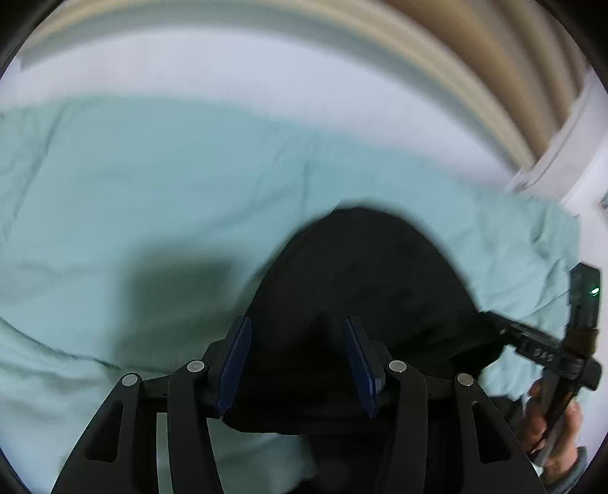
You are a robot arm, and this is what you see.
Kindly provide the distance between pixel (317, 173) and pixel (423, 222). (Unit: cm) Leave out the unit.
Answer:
14.5
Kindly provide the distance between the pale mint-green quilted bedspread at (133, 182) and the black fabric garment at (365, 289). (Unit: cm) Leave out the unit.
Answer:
21.4
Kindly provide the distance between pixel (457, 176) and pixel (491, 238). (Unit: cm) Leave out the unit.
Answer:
12.6
